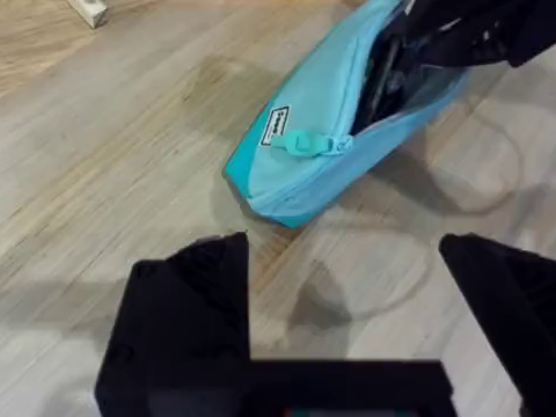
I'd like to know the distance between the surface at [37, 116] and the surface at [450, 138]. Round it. 0.37 metres.
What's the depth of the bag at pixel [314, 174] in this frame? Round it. 0.28 metres.
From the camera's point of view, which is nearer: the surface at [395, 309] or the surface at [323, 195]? The surface at [323, 195].
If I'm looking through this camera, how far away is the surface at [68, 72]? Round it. 0.32 metres.
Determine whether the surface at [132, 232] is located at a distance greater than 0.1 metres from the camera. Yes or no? Yes.
